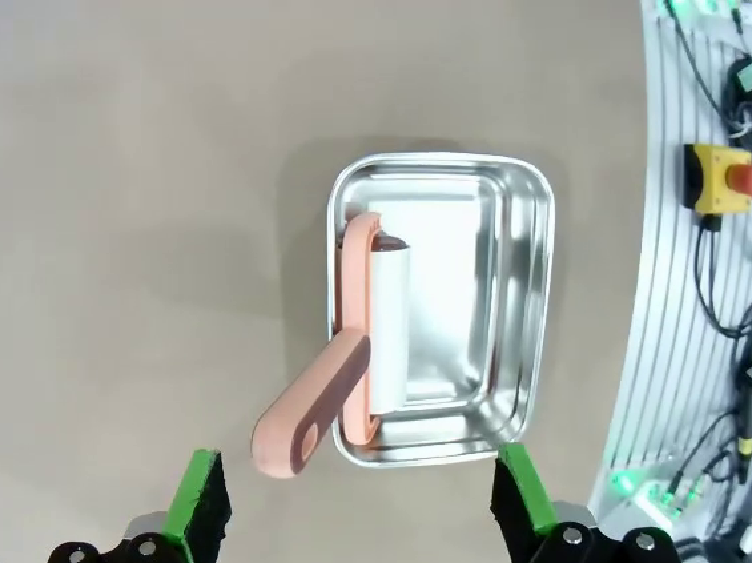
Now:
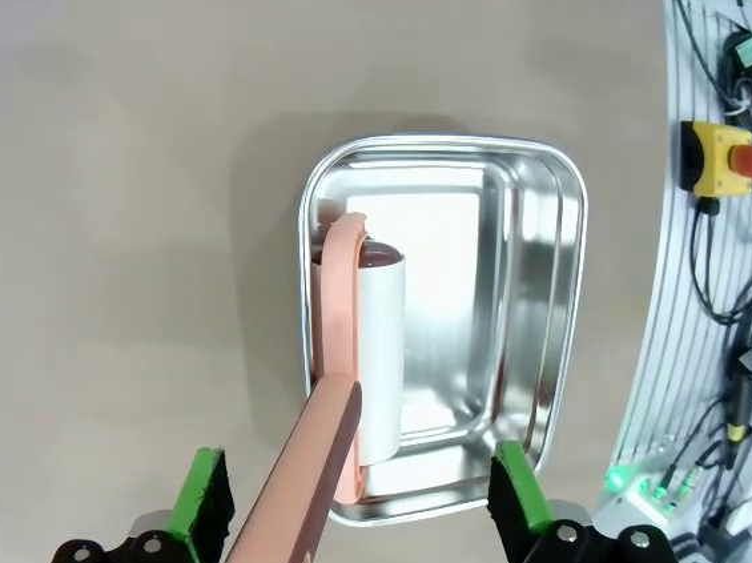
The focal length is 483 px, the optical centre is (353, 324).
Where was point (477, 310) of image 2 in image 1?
[475, 299]
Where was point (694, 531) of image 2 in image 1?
[700, 538]
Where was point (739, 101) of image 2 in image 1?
[741, 124]
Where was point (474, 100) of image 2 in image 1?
[471, 126]
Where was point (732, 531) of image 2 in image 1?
[746, 549]
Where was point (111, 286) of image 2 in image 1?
[180, 264]
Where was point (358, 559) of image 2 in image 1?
[370, 519]
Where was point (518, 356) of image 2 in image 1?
[507, 338]
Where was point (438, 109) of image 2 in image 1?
[442, 133]
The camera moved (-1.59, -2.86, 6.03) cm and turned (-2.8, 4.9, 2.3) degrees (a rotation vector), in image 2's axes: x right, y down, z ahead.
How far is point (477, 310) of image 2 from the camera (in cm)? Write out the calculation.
Same point in image 1: (475, 299)
Lens distortion: small
With the camera's turn undone = (475, 299) rotated by (2.8, -4.9, -2.3) degrees = (431, 272)
Parallax in x = 431 - 477 = -46 px
Pixels from centre = 431 - 353 = 78 px
Depth = (focal length * move right - pixels from centre * move ahead) / parallax = (483 * (-1.59) - 78 * 6.03) / (-46) = (-767.97 - 470.34) / (-46) = -1238.31 / (-46) = 26.9 cm
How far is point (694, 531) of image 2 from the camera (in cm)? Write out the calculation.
Same point in image 1: (700, 538)
Lens distortion: too large to triangulate
Estimated depth ≈ 50.4 cm
